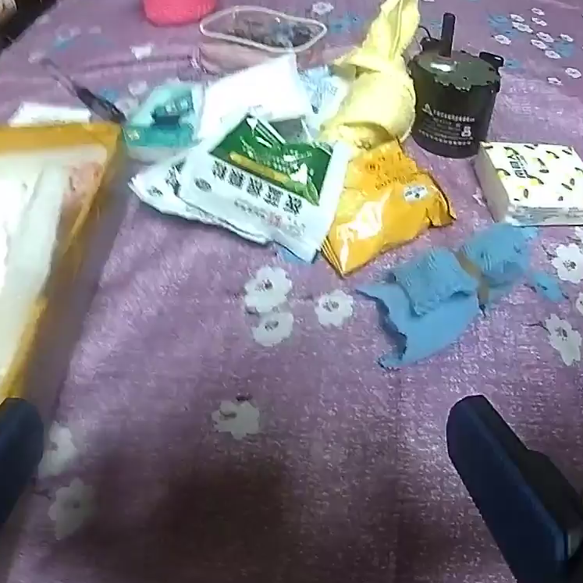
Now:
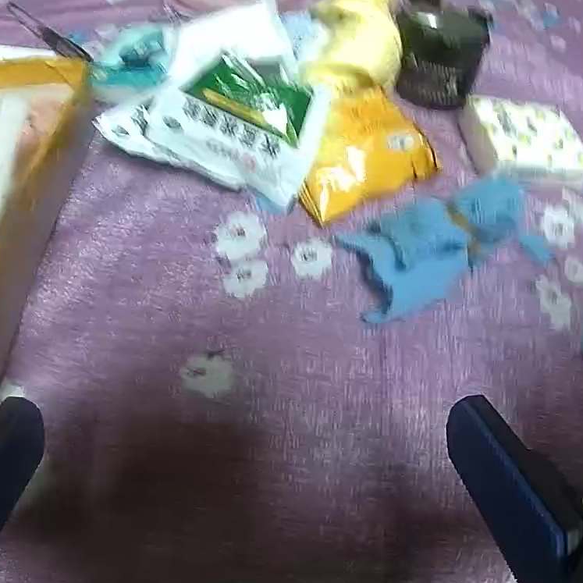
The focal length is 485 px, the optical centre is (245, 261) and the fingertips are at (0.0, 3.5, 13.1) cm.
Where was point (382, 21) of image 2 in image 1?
[397, 75]
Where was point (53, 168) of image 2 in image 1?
[94, 228]
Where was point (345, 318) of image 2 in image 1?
[364, 364]
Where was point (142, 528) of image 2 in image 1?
[175, 554]
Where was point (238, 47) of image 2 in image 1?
[261, 109]
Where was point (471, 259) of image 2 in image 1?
[482, 303]
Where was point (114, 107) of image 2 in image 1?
[148, 166]
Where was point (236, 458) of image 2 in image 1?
[261, 492]
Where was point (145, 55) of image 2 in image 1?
[175, 114]
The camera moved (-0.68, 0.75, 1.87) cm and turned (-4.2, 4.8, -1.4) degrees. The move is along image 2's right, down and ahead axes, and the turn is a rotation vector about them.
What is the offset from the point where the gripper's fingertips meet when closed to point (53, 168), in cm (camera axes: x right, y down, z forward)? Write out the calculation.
Same point in image 1: (94, 228)
Lens distortion: too large to triangulate
Estimated depth ≈ 20.6 cm
Right of the camera ≈ -8.7 cm
Down from the camera ≈ -4.2 cm
Offset = (right, down, depth) - fingertips = (-8.7, -4.2, 20.6) - (0.0, 3.5, 13.1) = (-8.7, -7.7, 7.5) cm
Would the fingertips close on that exact spot? no
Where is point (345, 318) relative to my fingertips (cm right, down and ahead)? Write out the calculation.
Same point in image 1: (364, 364)
Lens distortion: too large to triangulate
Estimated depth ≈ 19.4 cm
Right of the camera = (x - centre x) · depth / focal length = (345 - 245) · 19.4 / 485 = 4.0 cm
Down from the camera = (y - centre y) · depth / focal length = (318 - 261) · 19.4 / 485 = 2.3 cm
Offset = (right, down, depth) - fingertips = (4.0, 2.3, 19.4) - (0.0, 3.5, 13.1) = (4.0, -1.2, 6.3) cm
Would the fingertips close on that exact spot? no
